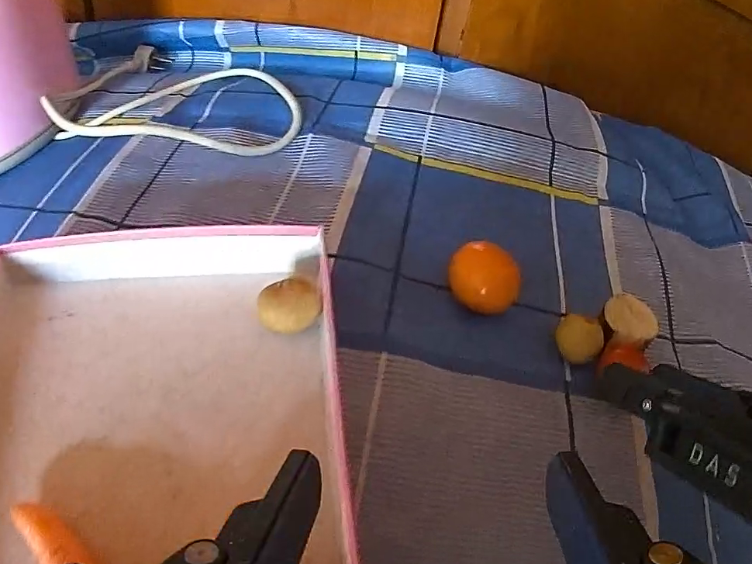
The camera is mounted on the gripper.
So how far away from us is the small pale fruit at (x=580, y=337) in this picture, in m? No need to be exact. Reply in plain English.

The small pale fruit at (x=580, y=337) lies at roughly 0.23 m from the camera.

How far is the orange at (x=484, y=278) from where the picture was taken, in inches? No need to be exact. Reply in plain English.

In camera coordinates, the orange at (x=484, y=278) has a depth of 9 in.

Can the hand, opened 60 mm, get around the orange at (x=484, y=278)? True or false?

True.

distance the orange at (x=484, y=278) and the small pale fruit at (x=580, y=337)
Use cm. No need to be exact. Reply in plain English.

Measured in 3D, the distance from the orange at (x=484, y=278) to the small pale fruit at (x=580, y=337) is 6 cm.

